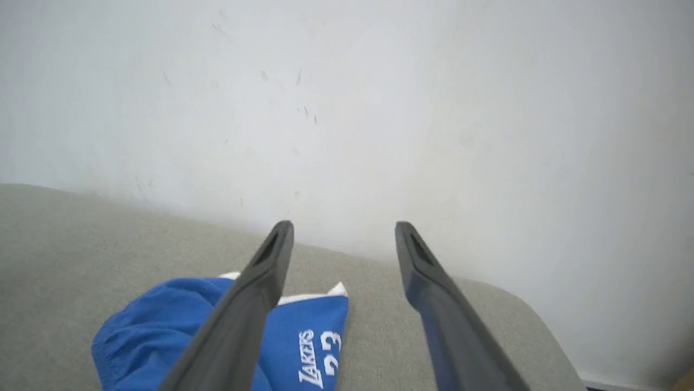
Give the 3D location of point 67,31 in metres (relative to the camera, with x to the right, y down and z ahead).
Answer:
(-0.560, -0.367, 0.500)

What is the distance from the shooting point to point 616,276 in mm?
461

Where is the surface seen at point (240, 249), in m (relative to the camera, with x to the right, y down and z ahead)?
(-0.170, 0.055, 0.429)

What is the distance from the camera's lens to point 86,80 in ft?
1.758

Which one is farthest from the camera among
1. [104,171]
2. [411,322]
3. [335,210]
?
[104,171]

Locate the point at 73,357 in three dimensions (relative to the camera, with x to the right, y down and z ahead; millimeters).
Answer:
(-245, 128, 226)

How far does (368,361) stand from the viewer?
27.3 cm

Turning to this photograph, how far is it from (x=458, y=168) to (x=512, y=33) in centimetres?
20.1

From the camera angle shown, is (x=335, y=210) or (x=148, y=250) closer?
(x=148, y=250)

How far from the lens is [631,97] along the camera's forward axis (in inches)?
14.18

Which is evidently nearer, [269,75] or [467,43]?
[467,43]

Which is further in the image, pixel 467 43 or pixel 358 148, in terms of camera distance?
pixel 358 148

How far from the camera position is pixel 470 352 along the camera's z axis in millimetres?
58

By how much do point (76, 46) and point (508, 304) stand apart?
3.062ft

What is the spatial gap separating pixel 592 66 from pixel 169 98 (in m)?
0.709

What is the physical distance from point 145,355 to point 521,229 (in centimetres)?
54.7

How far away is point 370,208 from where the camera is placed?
1.701 feet

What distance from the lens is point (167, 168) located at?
584 millimetres

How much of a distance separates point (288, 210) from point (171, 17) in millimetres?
397

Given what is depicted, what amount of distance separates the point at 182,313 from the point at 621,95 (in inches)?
24.05

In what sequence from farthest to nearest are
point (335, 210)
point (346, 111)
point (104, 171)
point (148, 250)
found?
point (104, 171) > point (335, 210) > point (346, 111) > point (148, 250)

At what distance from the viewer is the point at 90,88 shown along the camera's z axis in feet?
1.779

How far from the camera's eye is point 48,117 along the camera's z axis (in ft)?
1.955
